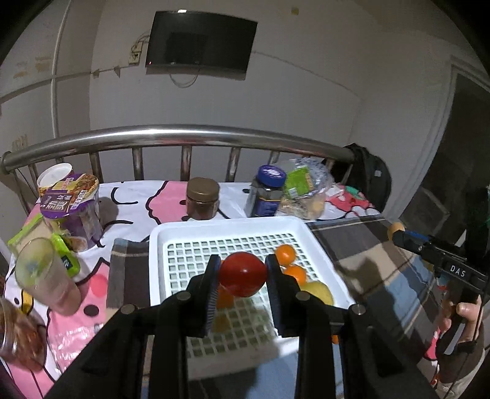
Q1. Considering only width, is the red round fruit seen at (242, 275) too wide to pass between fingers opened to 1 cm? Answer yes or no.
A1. Yes.

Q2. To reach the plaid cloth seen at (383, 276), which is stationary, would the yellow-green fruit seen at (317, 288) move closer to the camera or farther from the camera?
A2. farther

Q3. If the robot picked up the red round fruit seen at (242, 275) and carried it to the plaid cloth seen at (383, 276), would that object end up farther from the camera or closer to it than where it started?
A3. farther

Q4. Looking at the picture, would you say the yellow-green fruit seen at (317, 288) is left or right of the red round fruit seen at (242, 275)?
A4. right

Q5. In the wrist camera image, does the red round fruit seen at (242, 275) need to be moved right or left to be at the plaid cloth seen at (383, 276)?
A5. right

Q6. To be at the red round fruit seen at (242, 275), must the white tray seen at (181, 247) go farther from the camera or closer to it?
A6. closer

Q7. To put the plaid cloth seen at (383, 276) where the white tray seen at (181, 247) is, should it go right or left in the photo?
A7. left

